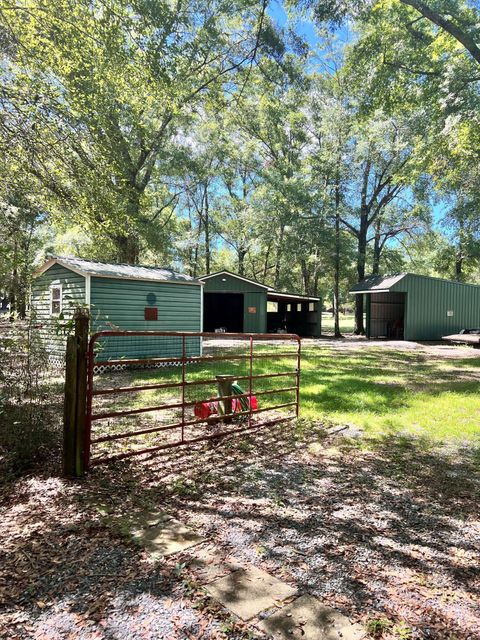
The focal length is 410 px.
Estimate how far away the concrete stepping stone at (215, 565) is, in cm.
230.1
